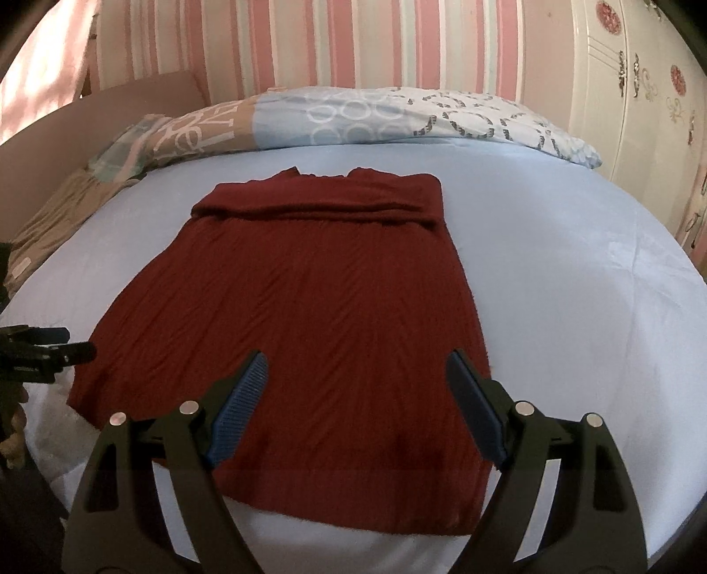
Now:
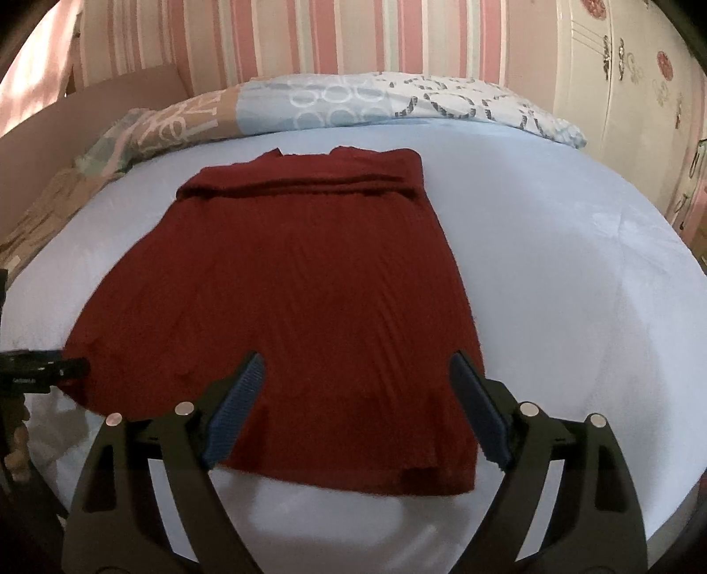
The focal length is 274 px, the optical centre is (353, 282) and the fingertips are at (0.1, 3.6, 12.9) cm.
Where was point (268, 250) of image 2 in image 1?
[283, 279]
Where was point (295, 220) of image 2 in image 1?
[311, 248]
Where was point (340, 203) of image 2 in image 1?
[357, 232]
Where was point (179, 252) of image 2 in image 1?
[194, 278]
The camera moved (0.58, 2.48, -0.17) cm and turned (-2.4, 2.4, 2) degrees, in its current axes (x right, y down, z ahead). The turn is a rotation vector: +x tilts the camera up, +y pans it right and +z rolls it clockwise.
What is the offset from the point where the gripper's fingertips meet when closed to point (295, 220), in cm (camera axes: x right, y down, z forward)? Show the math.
Same point in image 1: (311, 248)
Lens distortion: too large to triangulate
Depth: about 31.0 cm
Right of the camera: about -6.8 cm
Down from the camera: about -7.3 cm
From the fingertips = (right, down, depth) - fingertips = (-6.8, -7.3, 31.0) - (0.1, 3.6, 12.9) = (-6.9, -10.9, 18.1) cm
Between the fingers? no
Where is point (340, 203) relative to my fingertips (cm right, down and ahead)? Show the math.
Same point in image 1: (357, 232)
Lens distortion: too large to triangulate
Depth: about 34.3 cm
Right of the camera: about -1.7 cm
Down from the camera: about -10.3 cm
From the fingertips = (right, down, depth) - fingertips = (-1.7, -10.3, 34.3) - (0.1, 3.6, 12.9) = (-1.8, -13.9, 21.4) cm
Between the fingers? no
